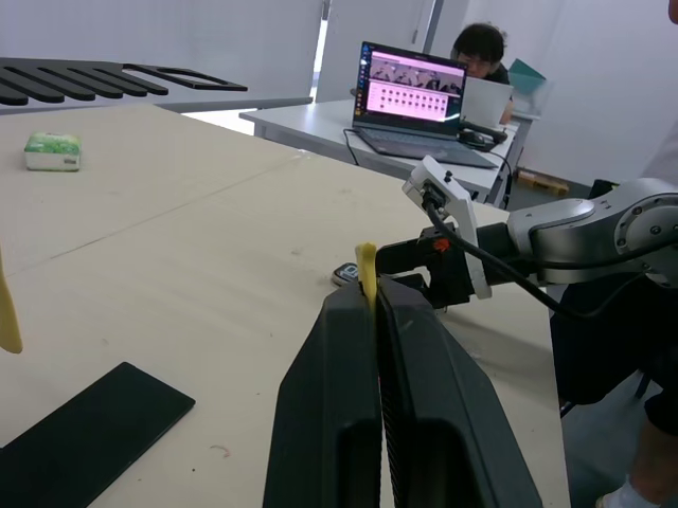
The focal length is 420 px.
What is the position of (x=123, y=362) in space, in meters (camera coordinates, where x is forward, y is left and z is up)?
(0.254, 0.130, -0.068)

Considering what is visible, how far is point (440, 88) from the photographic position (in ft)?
4.756

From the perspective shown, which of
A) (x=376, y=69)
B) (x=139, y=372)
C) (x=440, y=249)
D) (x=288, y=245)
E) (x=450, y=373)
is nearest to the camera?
(x=450, y=373)

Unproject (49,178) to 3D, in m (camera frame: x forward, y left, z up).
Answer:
(0.477, 0.330, 0.085)

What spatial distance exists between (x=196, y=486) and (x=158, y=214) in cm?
31.3

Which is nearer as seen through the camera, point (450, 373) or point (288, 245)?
point (450, 373)

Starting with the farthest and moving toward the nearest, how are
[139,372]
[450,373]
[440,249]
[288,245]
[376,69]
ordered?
1. [376,69]
2. [288,245]
3. [440,249]
4. [139,372]
5. [450,373]

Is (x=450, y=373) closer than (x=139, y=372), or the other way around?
(x=450, y=373)

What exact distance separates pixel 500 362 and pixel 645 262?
12.7cm

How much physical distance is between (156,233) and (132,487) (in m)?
0.263

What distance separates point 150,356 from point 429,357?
0.808 feet

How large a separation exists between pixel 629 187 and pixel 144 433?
354 millimetres

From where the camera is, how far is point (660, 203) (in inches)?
10.75

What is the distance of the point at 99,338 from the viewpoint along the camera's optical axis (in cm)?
27.2

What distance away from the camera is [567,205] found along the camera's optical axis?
309 millimetres

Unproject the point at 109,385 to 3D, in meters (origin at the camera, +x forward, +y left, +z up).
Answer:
(0.238, 0.129, -0.077)

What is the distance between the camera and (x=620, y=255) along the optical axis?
0.942 feet

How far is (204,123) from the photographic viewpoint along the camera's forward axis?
832 mm

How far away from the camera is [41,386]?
0.233 metres

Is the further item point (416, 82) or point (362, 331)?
point (416, 82)

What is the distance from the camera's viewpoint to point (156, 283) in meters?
0.337

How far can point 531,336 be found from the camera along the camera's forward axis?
0.366m

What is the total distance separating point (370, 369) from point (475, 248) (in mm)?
249
